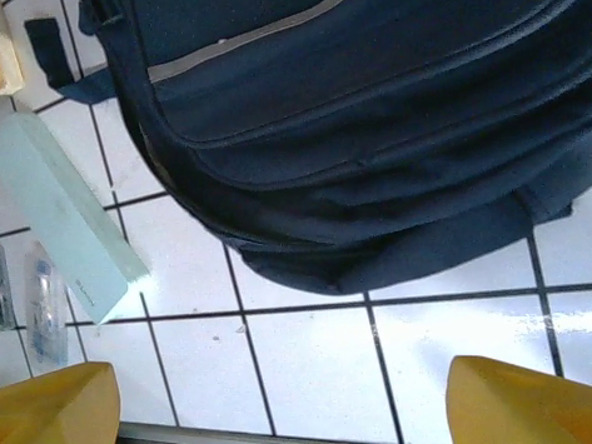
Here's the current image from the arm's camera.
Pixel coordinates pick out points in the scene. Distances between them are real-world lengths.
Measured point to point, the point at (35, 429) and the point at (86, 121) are 38.1 centimetres apart.
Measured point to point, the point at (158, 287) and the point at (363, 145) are 24.6 centimetres apart.
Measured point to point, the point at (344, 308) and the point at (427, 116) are 15.8 centimetres apart.
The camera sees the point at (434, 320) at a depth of 30.4 centimetres.
